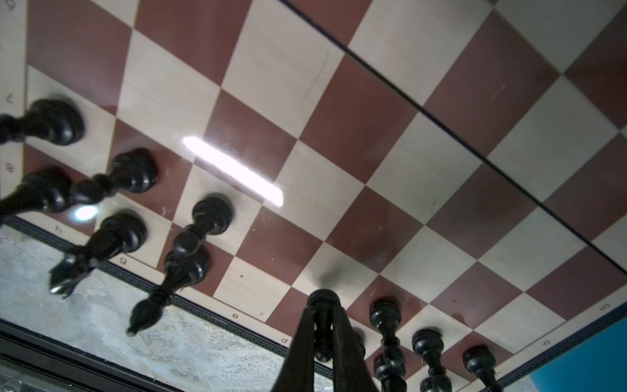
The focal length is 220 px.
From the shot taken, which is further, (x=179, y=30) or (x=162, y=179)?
(x=162, y=179)

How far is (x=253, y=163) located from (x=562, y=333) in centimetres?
17.3

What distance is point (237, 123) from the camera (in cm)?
8.1

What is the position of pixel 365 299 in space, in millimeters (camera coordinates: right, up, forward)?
(22, -50, 111)

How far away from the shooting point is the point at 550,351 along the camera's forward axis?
11.9cm

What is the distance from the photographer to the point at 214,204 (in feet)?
0.30

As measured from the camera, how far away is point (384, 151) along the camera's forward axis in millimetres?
82

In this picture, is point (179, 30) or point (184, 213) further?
point (184, 213)

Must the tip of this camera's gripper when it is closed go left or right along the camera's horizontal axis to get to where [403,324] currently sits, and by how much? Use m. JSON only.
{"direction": "right", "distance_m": 0.044}

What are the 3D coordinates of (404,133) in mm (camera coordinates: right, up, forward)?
(30, 20, 80)

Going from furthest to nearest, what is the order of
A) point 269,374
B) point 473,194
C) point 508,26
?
point 269,374 → point 473,194 → point 508,26

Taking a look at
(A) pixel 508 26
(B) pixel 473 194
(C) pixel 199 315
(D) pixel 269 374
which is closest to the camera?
(A) pixel 508 26

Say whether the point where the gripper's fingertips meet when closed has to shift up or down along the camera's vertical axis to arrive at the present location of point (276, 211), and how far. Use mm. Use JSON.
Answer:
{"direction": "up", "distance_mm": 43}

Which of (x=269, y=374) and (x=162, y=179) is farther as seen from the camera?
(x=269, y=374)

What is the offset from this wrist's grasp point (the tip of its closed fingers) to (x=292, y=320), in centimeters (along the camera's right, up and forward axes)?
(-1.5, -1.5, 2.6)

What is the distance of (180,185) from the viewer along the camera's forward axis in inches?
3.64

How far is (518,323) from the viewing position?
0.11m

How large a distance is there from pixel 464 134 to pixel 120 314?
0.23m

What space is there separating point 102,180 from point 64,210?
4.6 centimetres

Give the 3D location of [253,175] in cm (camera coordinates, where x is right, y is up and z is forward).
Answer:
(-2.7, 0.6, 8.9)

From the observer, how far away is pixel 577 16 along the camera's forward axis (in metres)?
0.07

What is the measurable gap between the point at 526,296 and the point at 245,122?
0.15 meters

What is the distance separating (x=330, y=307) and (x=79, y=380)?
0.24 m

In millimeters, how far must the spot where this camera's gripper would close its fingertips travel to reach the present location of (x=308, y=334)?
22

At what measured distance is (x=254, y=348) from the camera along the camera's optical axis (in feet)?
0.52

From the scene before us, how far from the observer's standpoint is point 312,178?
88 millimetres

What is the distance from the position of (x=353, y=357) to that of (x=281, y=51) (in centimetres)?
9.3
